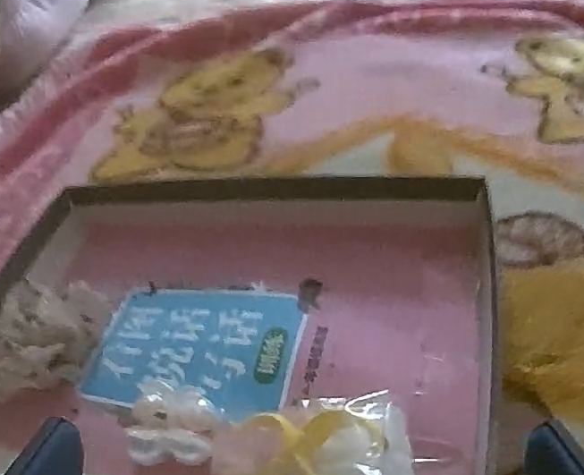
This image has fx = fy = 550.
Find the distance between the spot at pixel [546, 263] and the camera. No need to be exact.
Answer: about 30 centimeters
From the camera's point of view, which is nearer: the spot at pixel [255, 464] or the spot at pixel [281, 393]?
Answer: the spot at pixel [255, 464]
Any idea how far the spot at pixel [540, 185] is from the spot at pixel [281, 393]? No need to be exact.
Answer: about 22 centimeters
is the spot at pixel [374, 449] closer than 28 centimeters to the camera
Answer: yes
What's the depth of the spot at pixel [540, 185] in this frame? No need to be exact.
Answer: about 35 centimeters
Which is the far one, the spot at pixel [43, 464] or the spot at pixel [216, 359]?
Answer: the spot at pixel [216, 359]
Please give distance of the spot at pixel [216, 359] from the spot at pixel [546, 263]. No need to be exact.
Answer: about 20 centimeters
